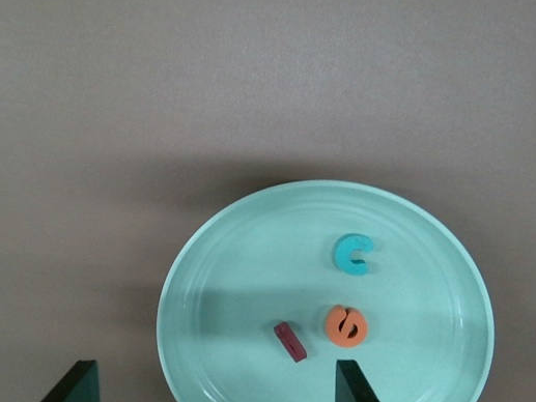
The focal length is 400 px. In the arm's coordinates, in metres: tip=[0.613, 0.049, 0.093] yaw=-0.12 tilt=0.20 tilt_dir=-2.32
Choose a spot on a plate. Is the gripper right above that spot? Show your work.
Plate: at (220, 275)
Going straight down, the gripper lands at: (245, 278)
Error right in the picture ≈ -0.015 m
Error up in the picture ≈ 0.003 m
Picture right, in the arm's axes = (cos(yaw), sin(yaw)) = (cos(-0.12), sin(-0.12)) = (0.993, -0.120)
Picture up, in the arm's axes = (-sin(yaw), cos(yaw)) = (0.120, 0.993)
Move = error right × picture right + error up × picture up = -0.015 × (0.993, -0.120) + 0.003 × (0.120, 0.993) = (-0.015, 0.005) m
Target = tip + move = (0.613, 0.049) + (-0.015, 0.005) = (0.598, 0.054) m
Distance to move = √((-0.015)² + 0.005²) = 0.016 m
Lined up (within 0.02 m)? 0.016 < 0.02, so yes
